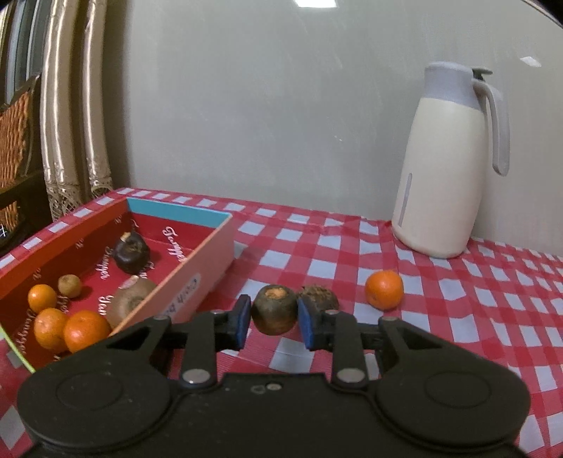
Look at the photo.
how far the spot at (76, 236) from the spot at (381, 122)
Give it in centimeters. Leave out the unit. 47.5
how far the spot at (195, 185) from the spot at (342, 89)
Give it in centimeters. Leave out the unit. 35.9
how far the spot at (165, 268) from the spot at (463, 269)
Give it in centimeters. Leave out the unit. 38.1
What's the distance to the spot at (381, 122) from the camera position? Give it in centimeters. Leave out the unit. 38.4
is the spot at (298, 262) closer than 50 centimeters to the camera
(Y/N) Y
